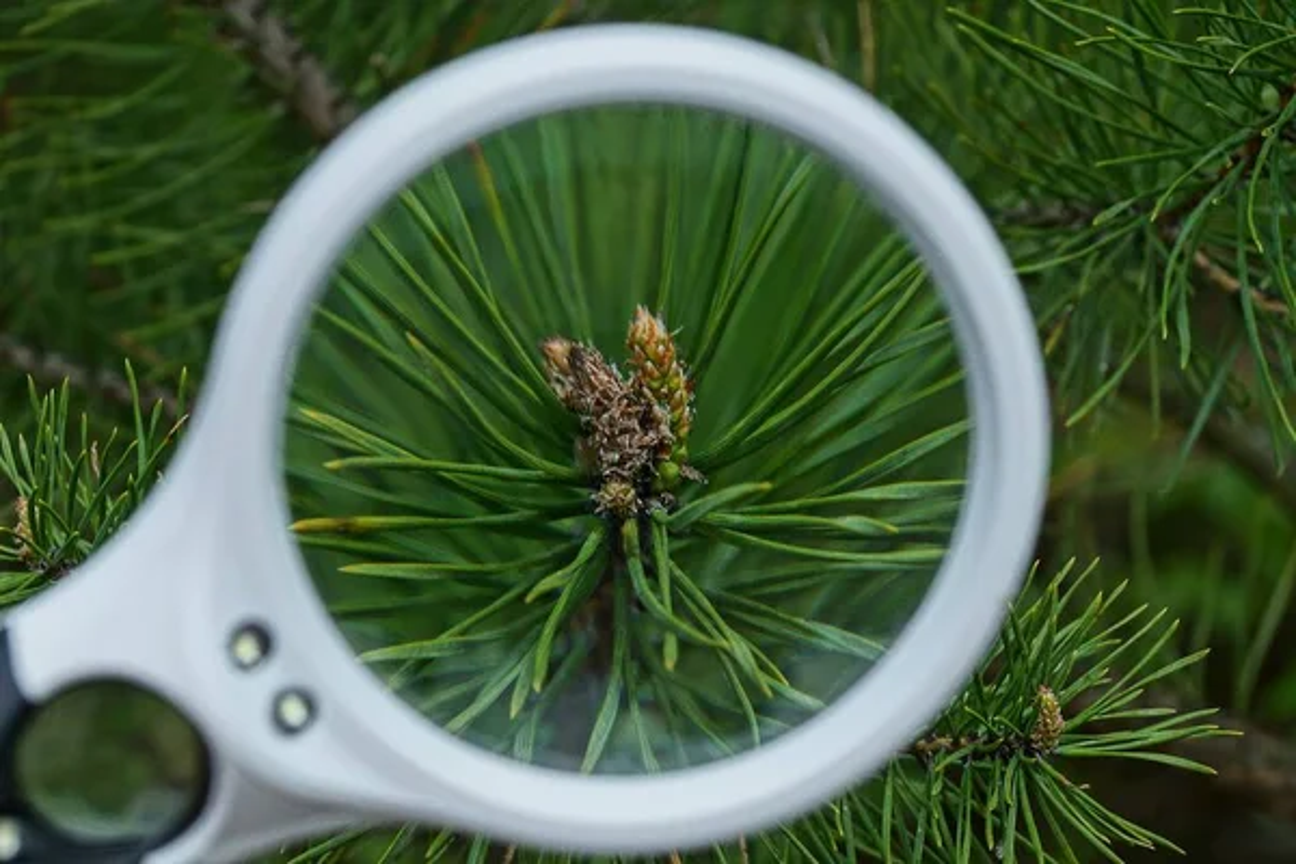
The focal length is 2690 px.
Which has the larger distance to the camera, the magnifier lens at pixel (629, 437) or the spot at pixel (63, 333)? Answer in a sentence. I think the spot at pixel (63, 333).
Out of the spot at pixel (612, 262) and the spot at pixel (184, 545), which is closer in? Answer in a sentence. The spot at pixel (184, 545) is nearer the lens.
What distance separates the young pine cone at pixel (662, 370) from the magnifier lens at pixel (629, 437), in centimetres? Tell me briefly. Around 0.8 centimetres, point to point.
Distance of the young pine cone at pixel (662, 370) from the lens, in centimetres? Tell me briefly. 29.2 centimetres, roughly.
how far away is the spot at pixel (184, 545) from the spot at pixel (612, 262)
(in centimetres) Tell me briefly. Looks like 6.9 centimetres.
